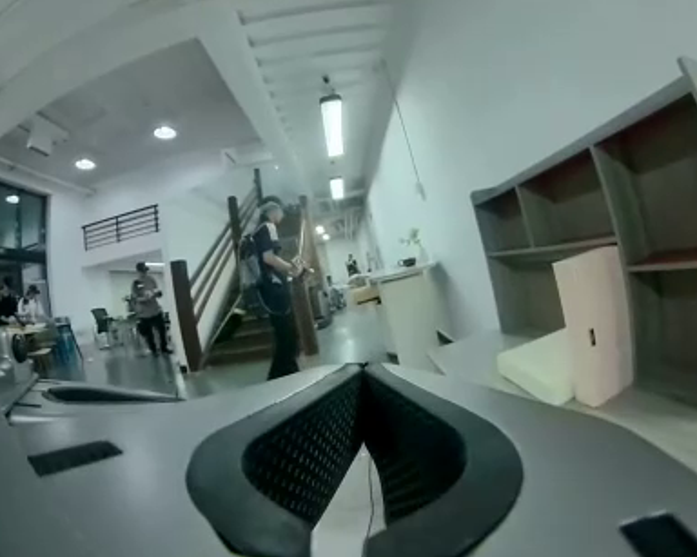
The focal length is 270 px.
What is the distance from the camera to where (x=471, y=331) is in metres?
1.647

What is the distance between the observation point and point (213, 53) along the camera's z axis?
1312 mm

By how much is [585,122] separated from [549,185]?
23.3 cm

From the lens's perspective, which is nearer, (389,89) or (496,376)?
(496,376)

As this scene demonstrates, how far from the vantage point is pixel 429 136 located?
1501 mm

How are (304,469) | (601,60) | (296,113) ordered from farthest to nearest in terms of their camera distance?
(296,113) → (601,60) → (304,469)

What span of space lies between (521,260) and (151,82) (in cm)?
323.9

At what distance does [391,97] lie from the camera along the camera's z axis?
1.966 metres

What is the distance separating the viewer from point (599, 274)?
427 millimetres

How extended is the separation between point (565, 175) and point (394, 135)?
1866mm

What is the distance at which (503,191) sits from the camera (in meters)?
0.788

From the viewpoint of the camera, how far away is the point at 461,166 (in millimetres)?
1230

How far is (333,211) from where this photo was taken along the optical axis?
159.07 inches

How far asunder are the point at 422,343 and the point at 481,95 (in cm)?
138.6

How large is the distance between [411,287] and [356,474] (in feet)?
3.352

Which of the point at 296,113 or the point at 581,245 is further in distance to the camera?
the point at 296,113

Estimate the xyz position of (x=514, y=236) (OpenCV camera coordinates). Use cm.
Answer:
(65.9, -14.9, 96.6)

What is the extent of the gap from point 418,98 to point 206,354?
3338 millimetres

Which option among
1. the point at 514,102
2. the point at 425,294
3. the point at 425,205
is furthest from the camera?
the point at 425,205

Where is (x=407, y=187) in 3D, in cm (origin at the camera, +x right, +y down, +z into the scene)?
(51.4, -78.7, 225.8)

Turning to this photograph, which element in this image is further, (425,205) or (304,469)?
(425,205)

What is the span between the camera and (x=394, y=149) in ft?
7.645

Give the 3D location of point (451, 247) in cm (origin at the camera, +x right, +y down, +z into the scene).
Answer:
(65.1, -18.5, 166.0)
